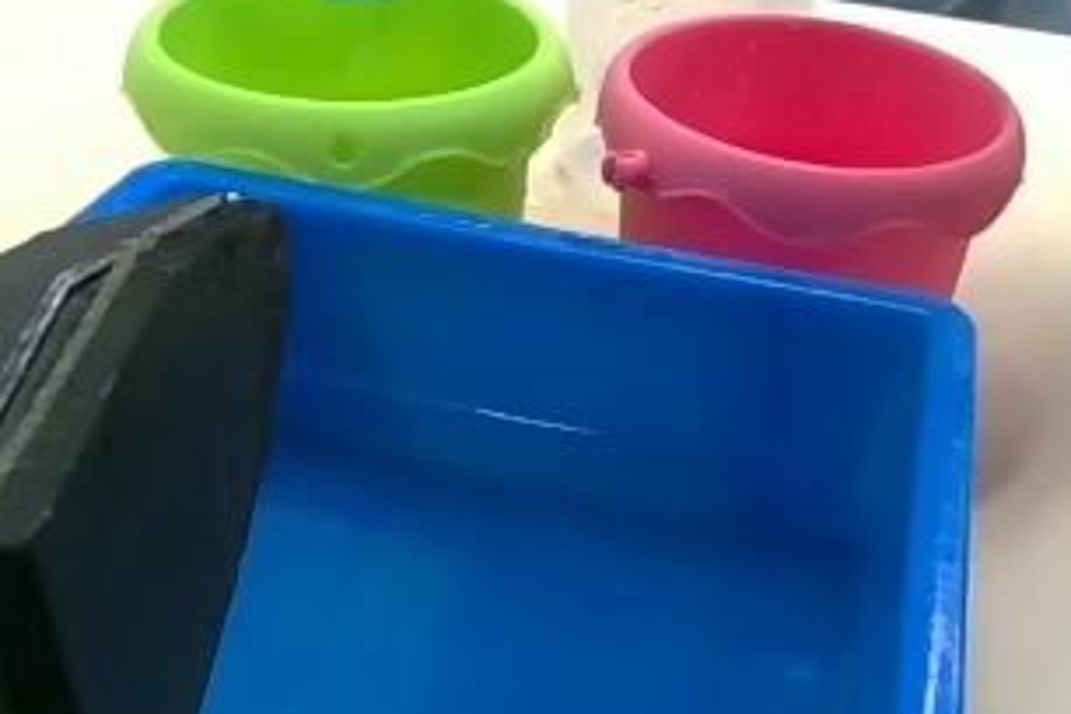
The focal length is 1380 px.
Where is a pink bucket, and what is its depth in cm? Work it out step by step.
Position in the image: (817, 173)
Edges: (598, 108), (1019, 181)
Span in pixels = √((1019 - 598)² + (181 - 108)²) = 427 px
Real span ≈ 10.8 cm
Depth = focal length · real span / span in pixels = 1380 · 10.8 / 427 = 34.9 cm
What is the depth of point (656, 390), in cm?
30.9
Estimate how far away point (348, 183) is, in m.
0.325
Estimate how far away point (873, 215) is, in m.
0.323
